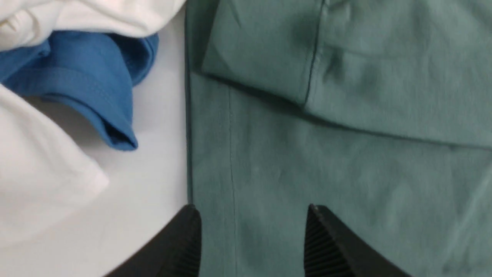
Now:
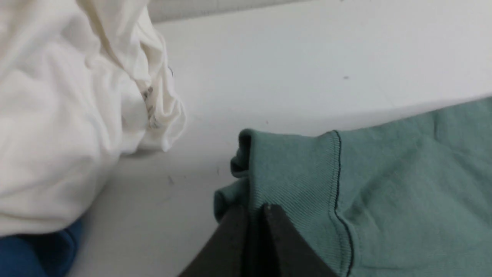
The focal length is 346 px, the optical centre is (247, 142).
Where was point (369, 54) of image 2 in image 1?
out of view
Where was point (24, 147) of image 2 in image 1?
out of view
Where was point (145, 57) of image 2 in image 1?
out of view
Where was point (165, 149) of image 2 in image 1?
out of view
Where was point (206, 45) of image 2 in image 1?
out of view
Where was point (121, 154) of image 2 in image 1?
out of view
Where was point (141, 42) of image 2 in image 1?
out of view
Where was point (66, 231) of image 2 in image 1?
[146, 40]
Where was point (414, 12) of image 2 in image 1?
out of view
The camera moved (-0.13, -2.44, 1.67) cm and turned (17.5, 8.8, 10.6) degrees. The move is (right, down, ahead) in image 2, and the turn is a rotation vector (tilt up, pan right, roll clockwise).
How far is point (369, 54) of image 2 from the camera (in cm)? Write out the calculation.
In image 1: out of view, so can't triangulate
Estimated depth ≈ 24.7 cm
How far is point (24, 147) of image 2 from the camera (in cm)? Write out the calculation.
In image 1: out of view, so can't triangulate
Estimated depth ≈ 13.9 cm
